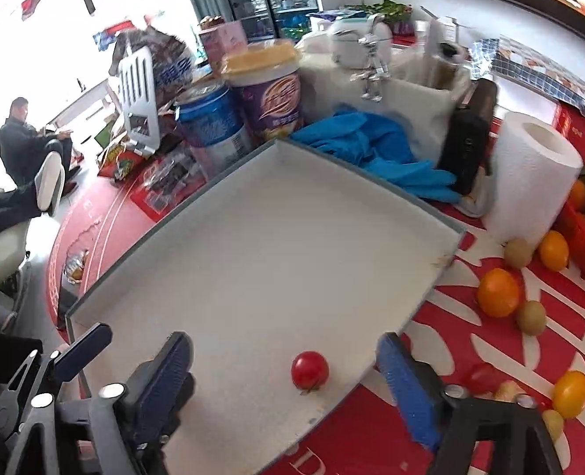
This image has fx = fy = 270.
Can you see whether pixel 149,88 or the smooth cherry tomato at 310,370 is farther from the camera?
Pixel 149,88.

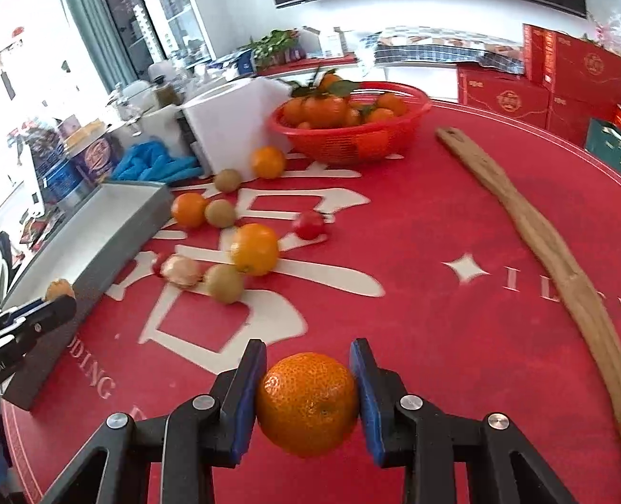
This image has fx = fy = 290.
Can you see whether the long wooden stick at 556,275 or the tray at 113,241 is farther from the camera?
The tray.

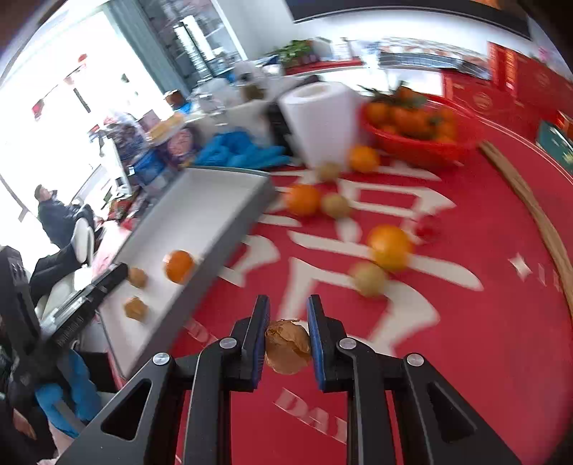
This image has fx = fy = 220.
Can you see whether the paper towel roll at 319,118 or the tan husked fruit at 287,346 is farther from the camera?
The paper towel roll.

